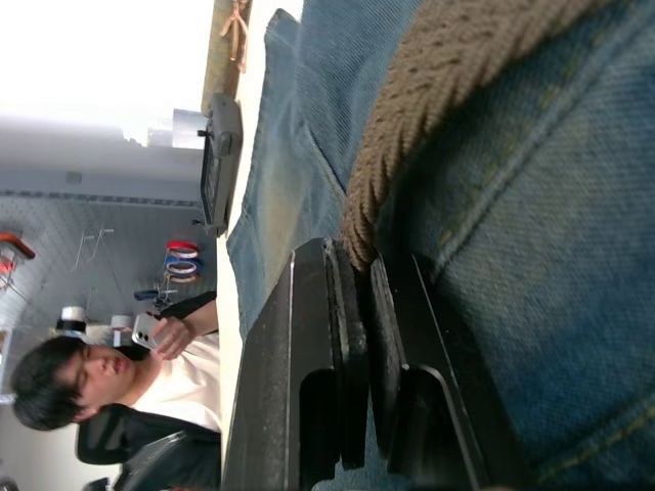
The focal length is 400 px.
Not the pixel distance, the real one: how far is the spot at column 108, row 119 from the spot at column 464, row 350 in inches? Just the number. 36.3
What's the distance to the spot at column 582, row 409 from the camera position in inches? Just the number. 2.5
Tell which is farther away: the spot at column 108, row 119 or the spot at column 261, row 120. spot at column 108, row 119
